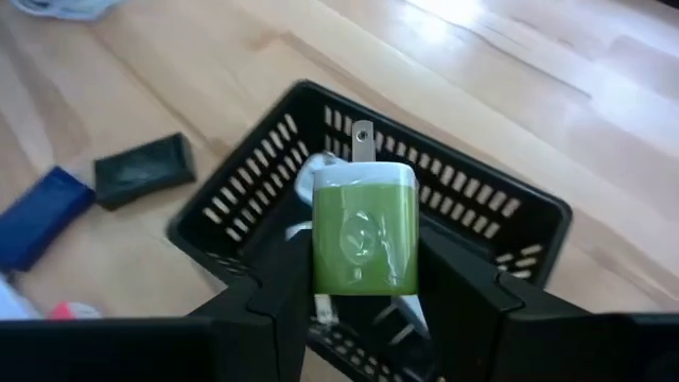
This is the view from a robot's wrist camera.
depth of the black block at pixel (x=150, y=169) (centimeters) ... 22.5
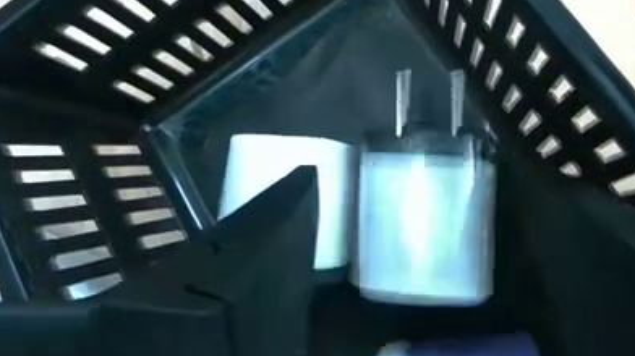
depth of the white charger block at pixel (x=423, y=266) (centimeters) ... 10.5
